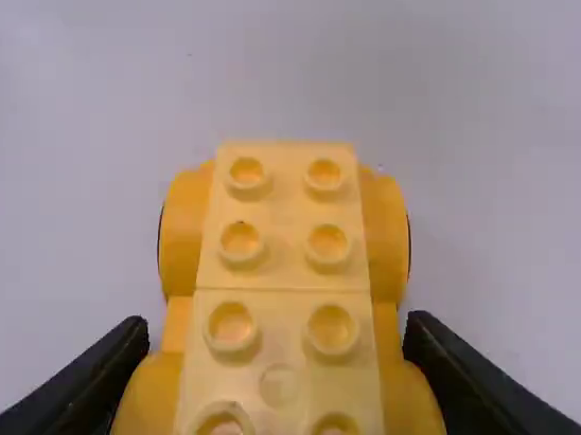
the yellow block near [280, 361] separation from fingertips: 30 mm.
